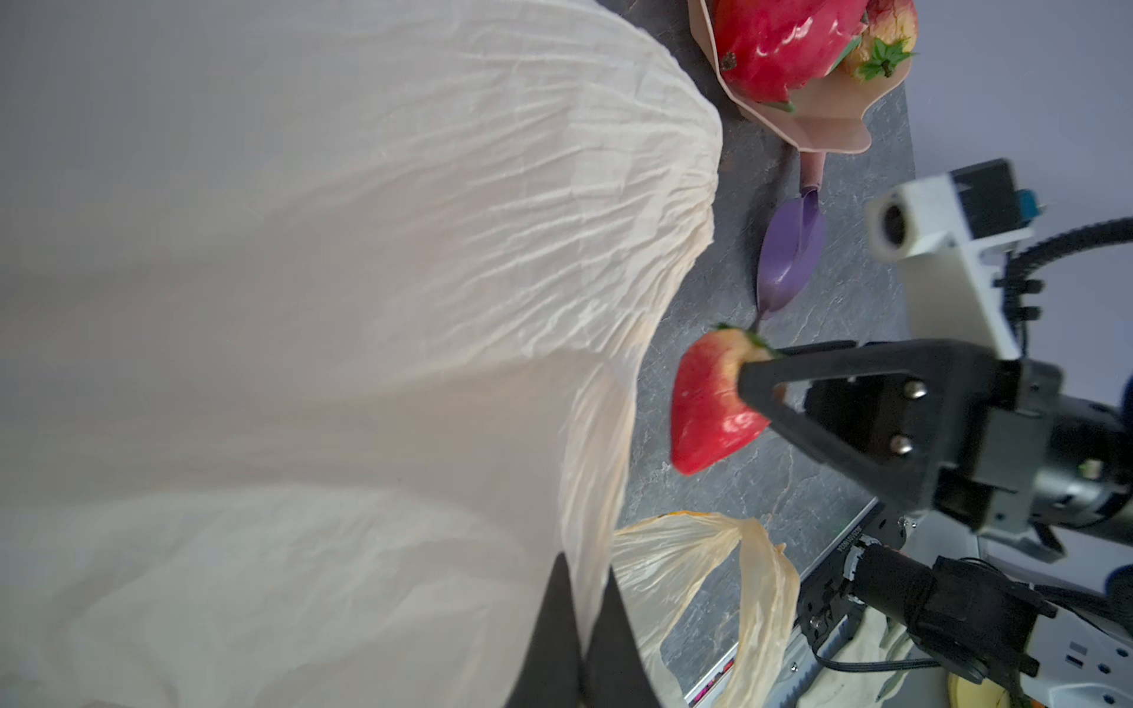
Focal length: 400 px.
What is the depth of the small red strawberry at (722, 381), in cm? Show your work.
Actual size ≈ 5.7 cm
Opposite edges: (716, 461), (727, 326)
Size in pixels = √((727 − 716)² + (461 − 326)²) = 135 px
Depth = focal length × actual size ÷ size in pixels = 400 × 5.7 ÷ 135 = 16.9 cm
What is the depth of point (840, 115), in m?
0.332
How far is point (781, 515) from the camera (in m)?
0.402
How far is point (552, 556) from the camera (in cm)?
23.1
